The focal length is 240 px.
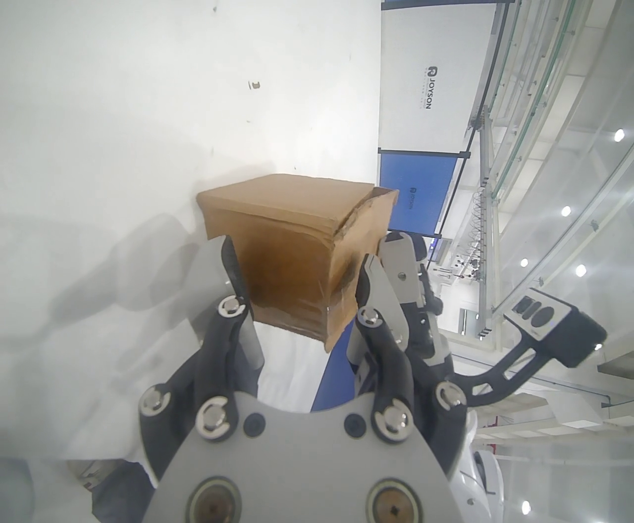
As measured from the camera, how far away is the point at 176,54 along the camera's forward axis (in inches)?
3.85

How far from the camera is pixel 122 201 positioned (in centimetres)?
9.3

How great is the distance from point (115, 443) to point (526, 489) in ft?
25.70

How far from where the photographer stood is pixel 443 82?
233.1cm

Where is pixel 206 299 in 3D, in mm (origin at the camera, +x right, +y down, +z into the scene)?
(-41, 15, 95)

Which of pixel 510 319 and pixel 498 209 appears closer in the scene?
pixel 510 319

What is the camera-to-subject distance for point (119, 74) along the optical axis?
0.265ft

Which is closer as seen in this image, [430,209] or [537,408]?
[430,209]

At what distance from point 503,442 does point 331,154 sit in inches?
319.49

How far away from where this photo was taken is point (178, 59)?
0.10 meters

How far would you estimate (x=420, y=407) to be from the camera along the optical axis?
0.233 ft

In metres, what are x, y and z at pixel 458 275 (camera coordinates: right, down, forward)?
(4.107, 0.389, 6.372)

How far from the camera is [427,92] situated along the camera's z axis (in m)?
2.46

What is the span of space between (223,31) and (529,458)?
802.7cm

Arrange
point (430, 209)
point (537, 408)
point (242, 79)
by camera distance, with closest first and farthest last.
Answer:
point (242, 79)
point (430, 209)
point (537, 408)

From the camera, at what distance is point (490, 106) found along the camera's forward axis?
14.609 ft

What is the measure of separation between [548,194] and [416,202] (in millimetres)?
3284

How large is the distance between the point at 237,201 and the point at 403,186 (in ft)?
12.33

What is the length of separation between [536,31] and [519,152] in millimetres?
2167

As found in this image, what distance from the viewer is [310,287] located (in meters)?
0.11

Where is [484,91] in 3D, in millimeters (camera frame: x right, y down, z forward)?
(1783, -1715, 2240)

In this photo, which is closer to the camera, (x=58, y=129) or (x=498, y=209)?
(x=58, y=129)

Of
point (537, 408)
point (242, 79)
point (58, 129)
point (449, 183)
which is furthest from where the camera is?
point (537, 408)
